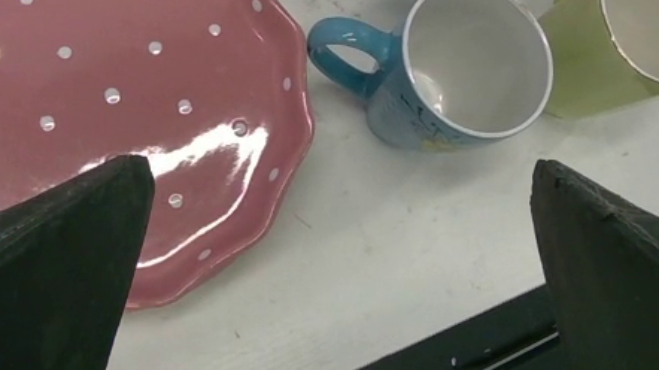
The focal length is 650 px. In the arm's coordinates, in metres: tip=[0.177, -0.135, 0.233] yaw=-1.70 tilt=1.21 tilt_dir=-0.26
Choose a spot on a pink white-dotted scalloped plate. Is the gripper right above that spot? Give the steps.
Pink white-dotted scalloped plate: at (90, 39)
Where the gripper would land: (238, 231)
Gap right in the image ≈ -0.075 m
Gap up in the image ≈ 0.090 m
Image right, in the arm's axes = (cos(yaw), sin(yaw)) = (cos(-1.70), sin(-1.70)) = (-0.129, -0.992)
Image up, in the arm's axes = (-sin(yaw), cos(yaw)) = (0.992, -0.129)
Move = gap right * image right + gap up * image up = -0.075 * (-0.129, -0.992) + 0.090 * (0.992, -0.129) = (0.099, 0.063) m
New position = tip + move = (0.177, -0.135) + (0.099, 0.063) = (0.276, -0.072) m
Distance to move = sqrt(0.099^2 + 0.063^2) = 0.117 m
Lined up (within 0.02 m)? 0.117 >= 0.02, so no
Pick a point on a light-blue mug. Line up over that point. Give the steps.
Light-blue mug: at (455, 91)
Where the gripper would land: (238, 231)
Gap right in the image ≈ 0.132 m
Gap up in the image ≈ 0.092 m
Image right, in the arm's axes = (cos(yaw), sin(yaw)) = (cos(-1.70), sin(-1.70)) = (-0.129, -0.992)
Image up, in the arm's axes = (-sin(yaw), cos(yaw)) = (0.992, -0.129)
Move = gap right * image right + gap up * image up = 0.132 * (-0.129, -0.992) + 0.092 * (0.992, -0.129) = (0.074, -0.143) m
New position = tip + move = (0.177, -0.135) + (0.074, -0.143) = (0.251, -0.278) m
Distance to move = sqrt(0.074^2 + (-0.143)^2) = 0.161 m
Lined up already (within 0.02 m)? 0.161 >= 0.02, so no
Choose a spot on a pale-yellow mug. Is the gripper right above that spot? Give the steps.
Pale-yellow mug: at (640, 24)
Where the gripper would land: (238, 231)
Gap right in the image ≈ 0.225 m
Gap up in the image ≈ 0.125 m
Image right, in the arm's axes = (cos(yaw), sin(yaw)) = (cos(-1.70), sin(-1.70)) = (-0.129, -0.992)
Image up, in the arm's axes = (-sin(yaw), cos(yaw)) = (0.992, -0.129)
Move = gap right * image right + gap up * image up = 0.225 * (-0.129, -0.992) + 0.125 * (0.992, -0.129) = (0.095, -0.239) m
New position = tip + move = (0.177, -0.135) + (0.095, -0.239) = (0.272, -0.374) m
Distance to move = sqrt(0.095^2 + (-0.239)^2) = 0.257 m
Lined up (within 0.02 m)? 0.257 >= 0.02, so no
